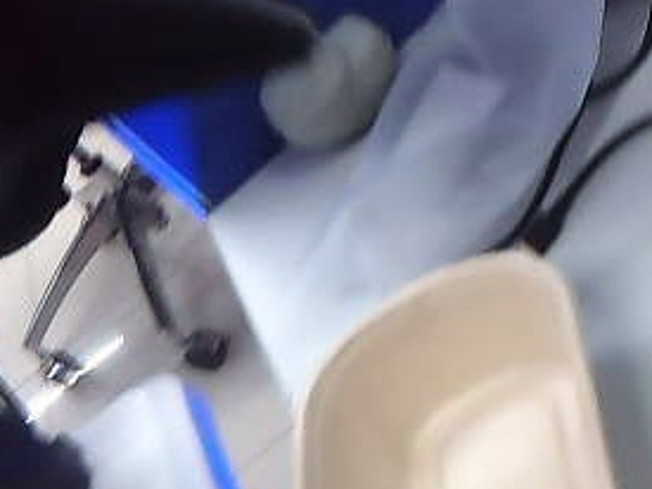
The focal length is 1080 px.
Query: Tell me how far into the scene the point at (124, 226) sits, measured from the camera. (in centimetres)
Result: 206.0 cm
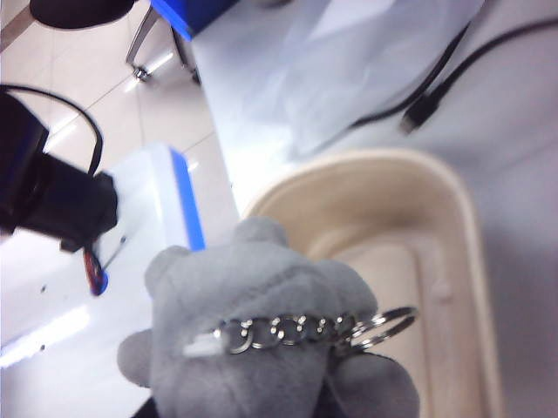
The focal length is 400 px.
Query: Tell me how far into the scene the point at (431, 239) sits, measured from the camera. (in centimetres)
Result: 19.8 cm
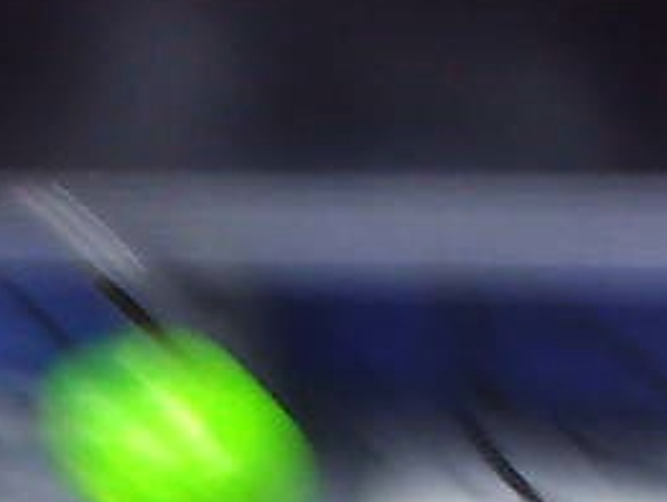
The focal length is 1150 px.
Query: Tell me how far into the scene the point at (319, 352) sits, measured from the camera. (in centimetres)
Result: 58.5 cm
